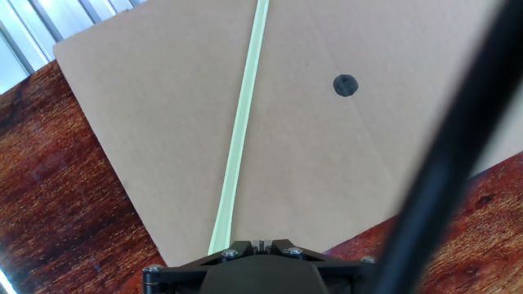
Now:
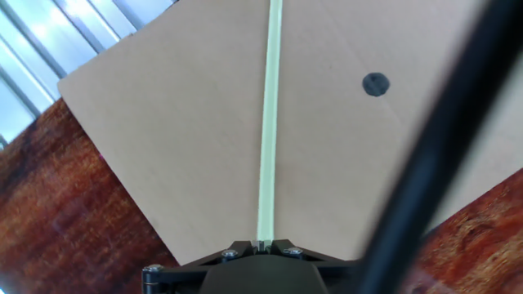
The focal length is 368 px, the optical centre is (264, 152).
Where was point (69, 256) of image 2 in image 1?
[44, 204]
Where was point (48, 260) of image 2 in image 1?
[23, 206]
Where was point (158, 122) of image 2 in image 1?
[141, 93]
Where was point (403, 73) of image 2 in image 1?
[370, 79]
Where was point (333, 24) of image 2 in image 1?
[313, 26]
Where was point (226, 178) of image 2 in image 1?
[197, 153]
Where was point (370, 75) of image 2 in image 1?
[341, 76]
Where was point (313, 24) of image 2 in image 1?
[295, 23]
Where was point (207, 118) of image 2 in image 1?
[187, 96]
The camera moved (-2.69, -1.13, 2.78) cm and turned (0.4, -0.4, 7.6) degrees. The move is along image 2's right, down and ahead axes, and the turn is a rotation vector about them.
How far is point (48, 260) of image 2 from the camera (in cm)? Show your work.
Same point in image 1: (23, 206)
Lens distortion: small
Corrected for the turn = (23, 206) rotated by (-0.4, 0.4, -7.6) degrees = (36, 240)
Parallax in y = 240 - 260 = -20 px
Pixels from centre = 240 - 152 = 88 px
Depth = (focal length × move down - pixels from centre × move ahead) / parallax = (368 × (-1.13) - 88 × 2.78) / (-20) = (-415.84 - 244.64) / (-20) = -660.48 / (-20) = 33.0 cm
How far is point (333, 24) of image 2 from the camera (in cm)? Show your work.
Same point in image 1: (313, 26)
Lens distortion: small
Corrected for the turn = (313, 26) rotated by (-0.4, 0.4, -7.6) degrees = (299, 23)
Parallax in x = 299 - 333 = -34 px
Pixels from centre = 299 - 264 = 35 px
Depth = (focal length × move right - pixels from centre × move ahead) / parallax = (368 × (-2.69) - 35 × 2.78) / (-34) = (-989.92 - 97.3) / (-34) = -1087.22 / (-34) = 32.0 cm
